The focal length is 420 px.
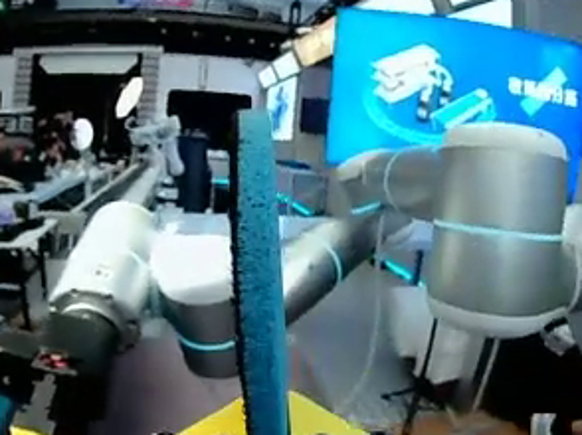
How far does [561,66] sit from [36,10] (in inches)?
278.21

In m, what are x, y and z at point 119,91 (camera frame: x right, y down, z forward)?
(-2.919, -2.181, 6.550)

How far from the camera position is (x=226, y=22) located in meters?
6.34

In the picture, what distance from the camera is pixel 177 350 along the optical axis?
96.2 centimetres

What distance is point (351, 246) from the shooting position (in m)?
0.57

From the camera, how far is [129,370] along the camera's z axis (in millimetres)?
838

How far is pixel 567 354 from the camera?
64.59 inches

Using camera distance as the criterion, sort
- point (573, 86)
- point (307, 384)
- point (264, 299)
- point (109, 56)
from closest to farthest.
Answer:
1. point (264, 299)
2. point (307, 384)
3. point (573, 86)
4. point (109, 56)

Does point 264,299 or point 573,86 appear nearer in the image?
point 264,299

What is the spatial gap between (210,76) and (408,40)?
613.0 centimetres

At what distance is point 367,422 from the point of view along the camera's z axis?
1.84 metres

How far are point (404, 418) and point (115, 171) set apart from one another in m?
4.91

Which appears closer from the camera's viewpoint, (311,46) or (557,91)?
(557,91)

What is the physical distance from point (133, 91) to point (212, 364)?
6957 millimetres

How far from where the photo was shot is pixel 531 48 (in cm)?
133.7

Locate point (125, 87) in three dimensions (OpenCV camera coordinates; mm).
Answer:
(-2753, -2197, 6415)

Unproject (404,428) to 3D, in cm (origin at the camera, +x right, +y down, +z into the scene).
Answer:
(55.4, 100.7, 178.2)

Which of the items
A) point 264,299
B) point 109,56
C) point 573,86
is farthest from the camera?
point 109,56

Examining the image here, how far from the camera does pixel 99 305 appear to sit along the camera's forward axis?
0.34 m

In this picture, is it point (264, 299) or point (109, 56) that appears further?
point (109, 56)

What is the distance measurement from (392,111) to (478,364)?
1.25 meters

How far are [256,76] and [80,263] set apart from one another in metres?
7.35

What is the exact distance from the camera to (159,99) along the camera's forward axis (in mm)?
6791
